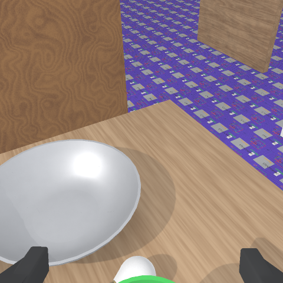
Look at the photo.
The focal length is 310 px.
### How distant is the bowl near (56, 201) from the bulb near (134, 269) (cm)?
Roughly 15.1 cm.

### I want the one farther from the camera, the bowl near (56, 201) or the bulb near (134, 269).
The bowl.

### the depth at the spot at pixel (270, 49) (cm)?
Roughly 232.6 cm.

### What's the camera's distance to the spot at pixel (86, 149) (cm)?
Roughly 40.9 cm.

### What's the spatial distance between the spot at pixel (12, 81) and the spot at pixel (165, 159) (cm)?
Roughly 38.6 cm.

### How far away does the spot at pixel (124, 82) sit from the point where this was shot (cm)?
Roughly 76.8 cm.

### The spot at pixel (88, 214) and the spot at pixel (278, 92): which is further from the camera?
The spot at pixel (278, 92).

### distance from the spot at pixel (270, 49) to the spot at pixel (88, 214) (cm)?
Roughly 236.2 cm.

